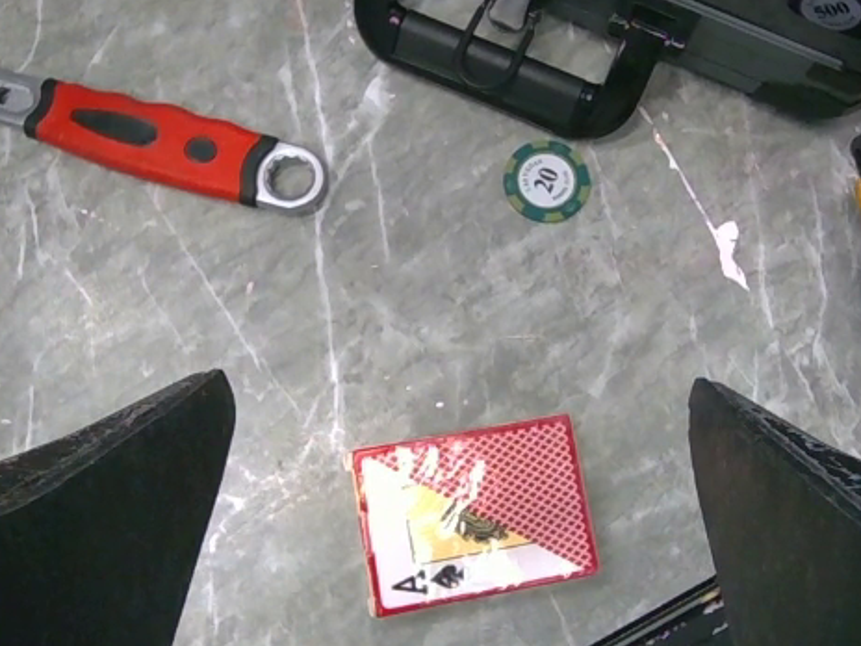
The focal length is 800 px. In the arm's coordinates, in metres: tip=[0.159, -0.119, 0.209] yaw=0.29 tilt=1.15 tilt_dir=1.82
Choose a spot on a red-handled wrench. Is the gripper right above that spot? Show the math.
Red-handled wrench: pixel (58, 116)
Where the gripper would land: (436, 459)
Gap right in the picture ≈ -0.171 m
Gap up in the picture ≈ 0.147 m
Picture right, in the arm's axes = (cos(yaw), sin(yaw)) = (cos(0.29), sin(0.29)) = (0.958, 0.286)
Picture up, in the arm's axes = (-sin(yaw), cos(yaw)) = (-0.286, 0.958)
Move = gap right × picture right + gap up × picture up = -0.171 × (0.958, 0.286) + 0.147 × (-0.286, 0.958) = (-0.206, 0.092) m
Goal = tip + move = (0.159, -0.119) + (-0.206, 0.092) = (-0.047, -0.027) m
Distance to move = √((-0.206)² + 0.092²) = 0.226 m
Lined up (within 0.02 m)? 0.226 ≥ 0.02, so no
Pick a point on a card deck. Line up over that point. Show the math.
Card deck: pixel (474, 513)
Where the gripper would land: (436, 459)
Gap right in the picture ≈ 0.016 m
Gap up in the picture ≈ -0.021 m
Picture right, in the arm's axes = (cos(yaw), sin(yaw)) = (cos(0.29), sin(0.29)) = (0.958, 0.286)
Picture up, in the arm's axes = (-sin(yaw), cos(yaw)) = (-0.286, 0.958)
Move = gap right × picture right + gap up × picture up = 0.016 × (0.958, 0.286) + (-0.021) × (-0.286, 0.958) = (0.021, -0.016) m
Goal = tip + move = (0.159, -0.119) + (0.021, -0.016) = (0.180, -0.135) m
Distance to move = √(0.021² + (-0.016)²) = 0.026 m
Lined up before the move (within 0.02 m)? 0.026 ≥ 0.02, so no
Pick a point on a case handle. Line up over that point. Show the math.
Case handle: pixel (516, 56)
Where the gripper would land: (436, 459)
Gap right in the picture ≈ 0.031 m
Gap up in the picture ≈ 0.177 m
Picture right, in the arm's axes = (cos(yaw), sin(yaw)) = (cos(0.29), sin(0.29)) = (0.958, 0.286)
Picture up, in the arm's axes = (-sin(yaw), cos(yaw)) = (-0.286, 0.958)
Move = gap right × picture right + gap up × picture up = 0.031 × (0.958, 0.286) + 0.177 × (-0.286, 0.958) = (-0.021, 0.178) m
Goal = tip + move = (0.159, -0.119) + (-0.021, 0.178) = (0.138, 0.059) m
Distance to move = √((-0.021)² + 0.178²) = 0.179 m
Lined up before the move (within 0.02 m)? 0.179 ≥ 0.02, so no
